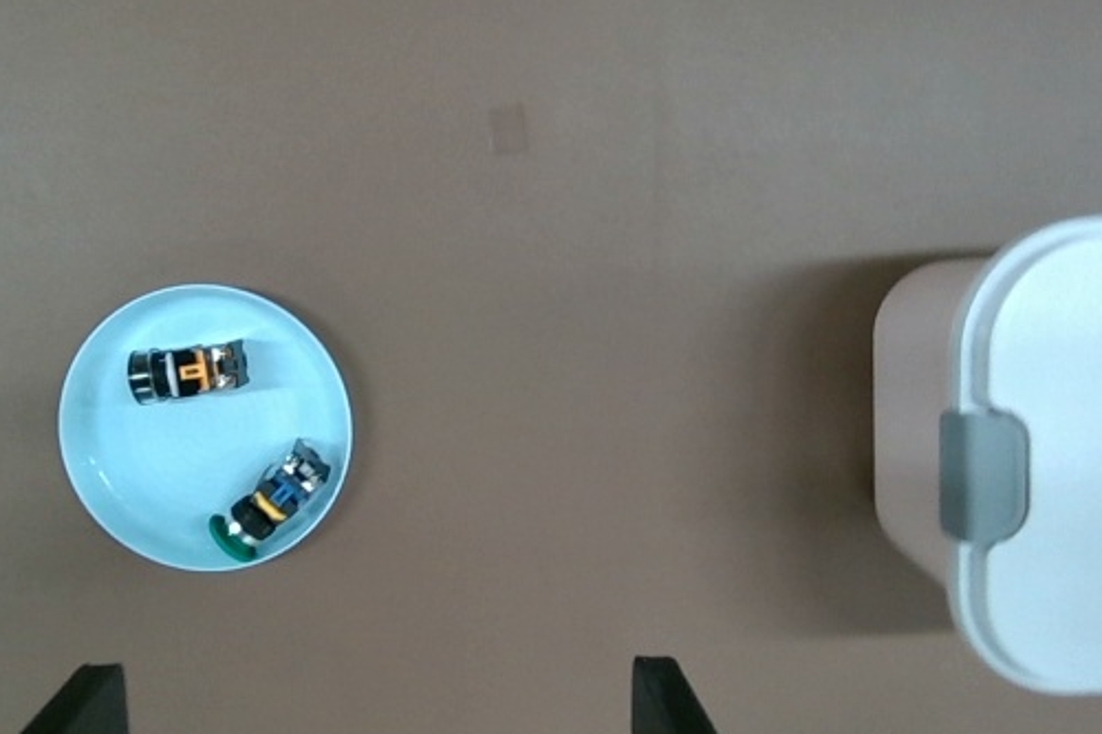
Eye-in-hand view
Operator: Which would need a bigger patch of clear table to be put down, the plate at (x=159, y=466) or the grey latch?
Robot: The plate
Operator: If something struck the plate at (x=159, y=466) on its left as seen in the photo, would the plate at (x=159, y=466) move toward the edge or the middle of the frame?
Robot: The middle
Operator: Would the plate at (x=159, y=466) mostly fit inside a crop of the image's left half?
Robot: Yes
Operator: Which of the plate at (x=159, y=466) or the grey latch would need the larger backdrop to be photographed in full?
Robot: The plate
